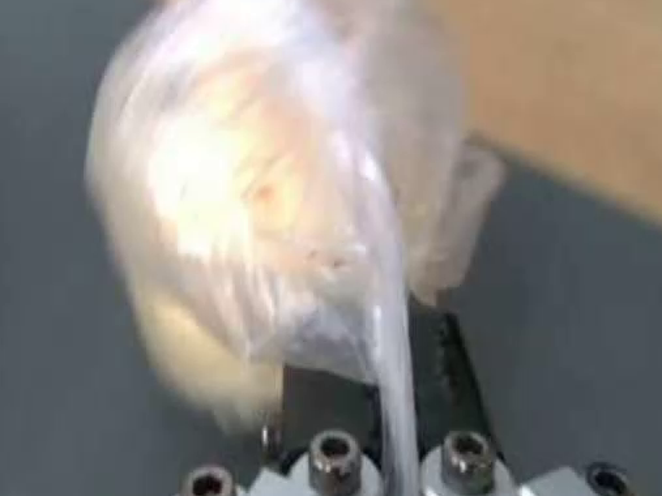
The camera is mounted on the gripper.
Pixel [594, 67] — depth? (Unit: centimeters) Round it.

25 centimeters

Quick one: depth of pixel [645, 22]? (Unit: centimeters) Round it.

27 centimeters

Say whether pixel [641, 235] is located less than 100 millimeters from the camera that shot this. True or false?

false

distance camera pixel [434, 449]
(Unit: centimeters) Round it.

10 centimeters

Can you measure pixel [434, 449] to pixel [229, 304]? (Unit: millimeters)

43 millimeters

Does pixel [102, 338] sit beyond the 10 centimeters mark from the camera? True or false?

true

